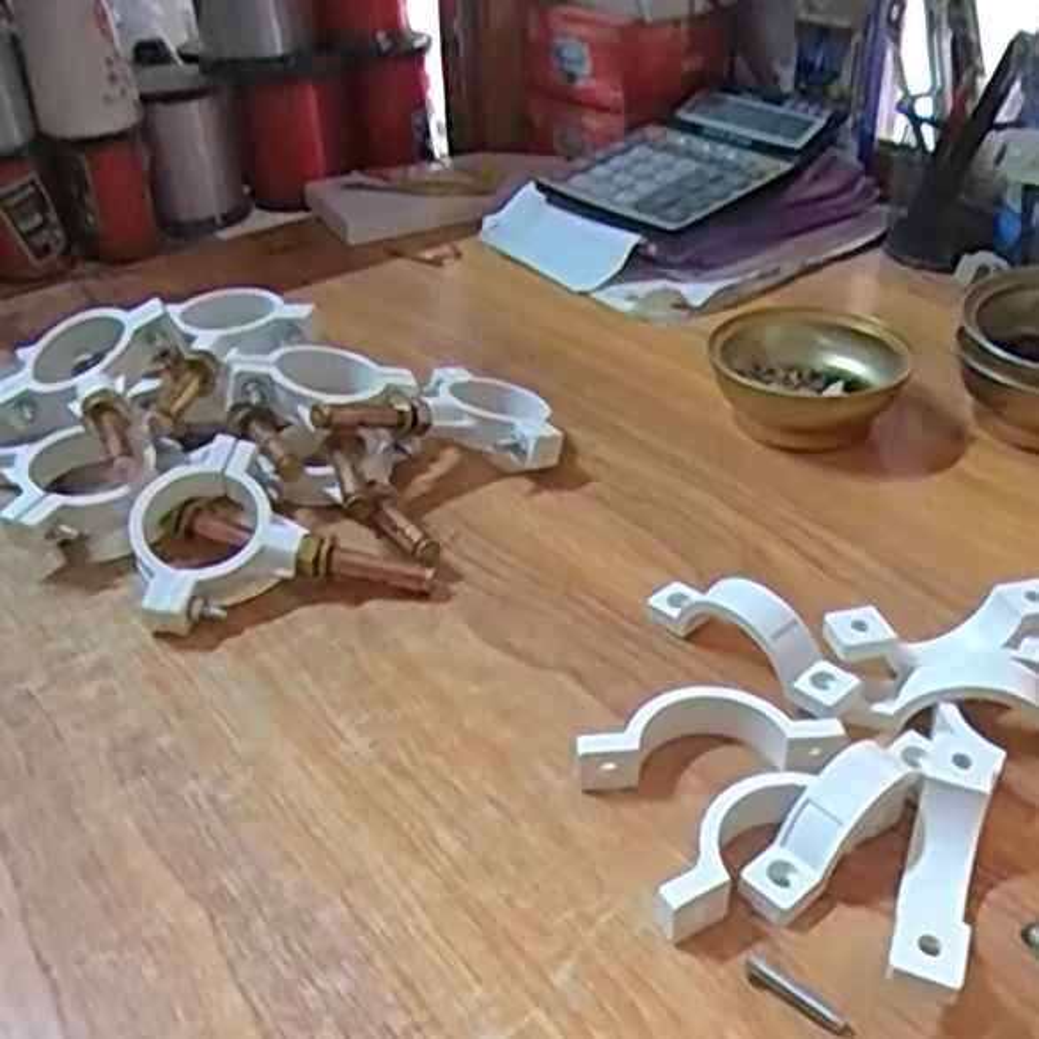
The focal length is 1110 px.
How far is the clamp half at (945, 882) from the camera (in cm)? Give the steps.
Endpoints: (950, 764), (920, 981)
Actual size ≈ 6.5 cm
Size in the image = √((950 − 920)² + (981 − 764)²) = 219 px
Distance from the camera = focal length × actual size ÷ size in the image = 1110 × 6.5 ÷ 219 = 32.9 cm
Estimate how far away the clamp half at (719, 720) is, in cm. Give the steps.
Endpoints: (575, 748), (842, 725)
Actual size ≈ 9.2 cm
Size in the image = √((842 − 575)² + (748 − 725)²) = 268 px
Distance from the camera = focal length × actual size ÷ size in the image = 1110 × 9.2 ÷ 268 = 38.1 cm
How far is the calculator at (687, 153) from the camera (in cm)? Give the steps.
Endpoints: (537, 184), (839, 119)
Actual size ≈ 21.3 cm
Size in the image = √((839 − 537)² + (184 − 119)²) = 309 px
Distance from the camera = focal length × actual size ÷ size in the image = 1110 × 21.3 ÷ 309 = 76.5 cm
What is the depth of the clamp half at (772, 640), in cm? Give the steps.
Endpoints: (663, 586), (859, 701)
Actual size ≈ 8.4 cm
Size in the image = √((859 − 663)² + (701 − 586)²) = 227 px
Distance from the camera = focal length × actual size ÷ size in the image = 1110 × 8.4 ÷ 227 = 41.1 cm
